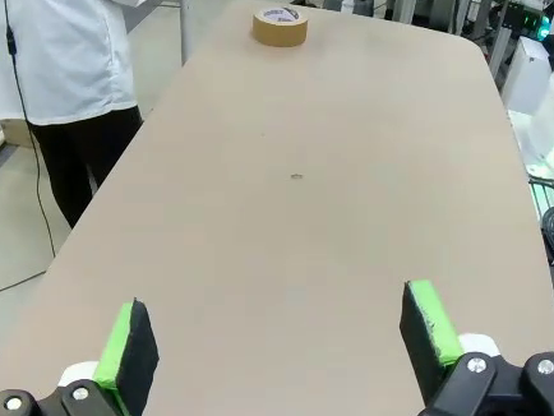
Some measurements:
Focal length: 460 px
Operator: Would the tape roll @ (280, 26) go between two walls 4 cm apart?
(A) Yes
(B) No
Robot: B
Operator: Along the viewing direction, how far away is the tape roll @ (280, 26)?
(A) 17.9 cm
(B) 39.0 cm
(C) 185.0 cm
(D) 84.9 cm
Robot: D
